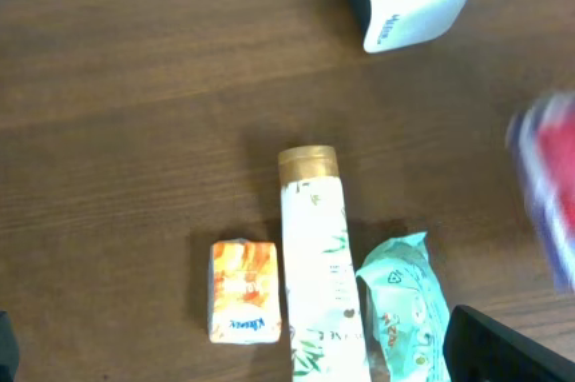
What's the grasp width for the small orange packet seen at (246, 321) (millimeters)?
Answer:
I'd say 54 mm.
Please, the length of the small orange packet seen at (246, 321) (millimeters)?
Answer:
Looks like 77 mm.
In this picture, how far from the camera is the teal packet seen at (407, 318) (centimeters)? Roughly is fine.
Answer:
It's about 31 cm away.
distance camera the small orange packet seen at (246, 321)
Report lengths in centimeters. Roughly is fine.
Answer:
The camera is 33 cm from the small orange packet seen at (246, 321).
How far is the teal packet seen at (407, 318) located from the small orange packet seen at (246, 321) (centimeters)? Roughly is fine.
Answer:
I'd say 12 cm.
